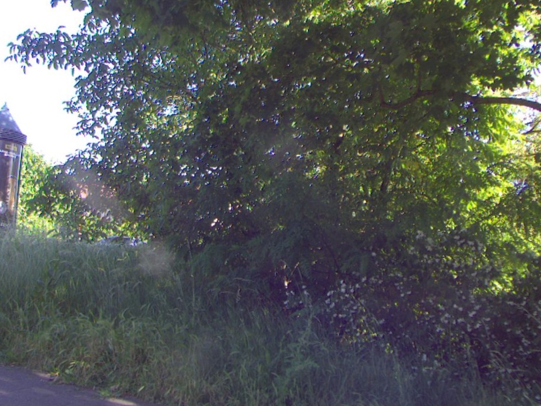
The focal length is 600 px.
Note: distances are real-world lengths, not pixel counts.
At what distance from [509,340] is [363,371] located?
8.53 feet

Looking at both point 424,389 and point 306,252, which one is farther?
point 306,252

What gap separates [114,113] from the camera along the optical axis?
1086cm

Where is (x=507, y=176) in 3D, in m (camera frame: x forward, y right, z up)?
(11.14, 4.21, 0.42)

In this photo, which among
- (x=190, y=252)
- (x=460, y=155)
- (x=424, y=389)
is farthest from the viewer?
(x=460, y=155)

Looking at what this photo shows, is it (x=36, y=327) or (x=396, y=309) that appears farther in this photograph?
(x=396, y=309)

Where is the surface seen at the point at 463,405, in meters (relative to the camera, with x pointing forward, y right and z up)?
(5.73, 1.84, -1.88)

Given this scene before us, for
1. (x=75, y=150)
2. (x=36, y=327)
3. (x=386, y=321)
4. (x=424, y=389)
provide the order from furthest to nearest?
(x=75, y=150)
(x=386, y=321)
(x=36, y=327)
(x=424, y=389)

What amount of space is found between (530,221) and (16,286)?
30.5ft

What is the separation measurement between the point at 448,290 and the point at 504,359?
1.19 meters

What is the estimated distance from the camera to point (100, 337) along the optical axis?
19.7 feet

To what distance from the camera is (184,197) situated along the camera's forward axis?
952 centimetres

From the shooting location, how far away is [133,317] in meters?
7.00

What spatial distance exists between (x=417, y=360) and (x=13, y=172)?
18.4 metres

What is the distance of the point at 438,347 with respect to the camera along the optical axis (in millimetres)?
7502

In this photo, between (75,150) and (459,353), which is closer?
(459,353)

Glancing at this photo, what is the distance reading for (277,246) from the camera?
7958mm

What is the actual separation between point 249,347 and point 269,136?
2.55m

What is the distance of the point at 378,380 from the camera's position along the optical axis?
18.0 feet

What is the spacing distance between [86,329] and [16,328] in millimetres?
1163

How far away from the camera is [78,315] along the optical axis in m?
7.18

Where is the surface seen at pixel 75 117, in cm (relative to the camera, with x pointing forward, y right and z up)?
(1108, -365, 154)

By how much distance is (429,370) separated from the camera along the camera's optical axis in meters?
6.09
